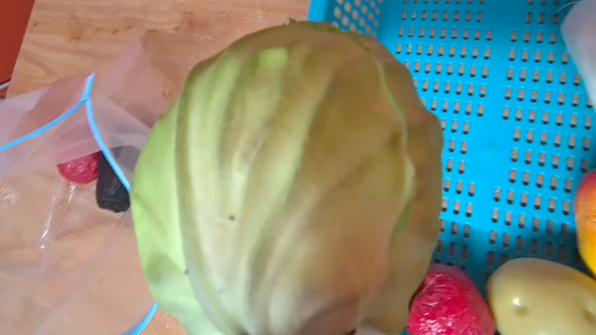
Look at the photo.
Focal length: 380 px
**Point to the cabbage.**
column 289, row 198

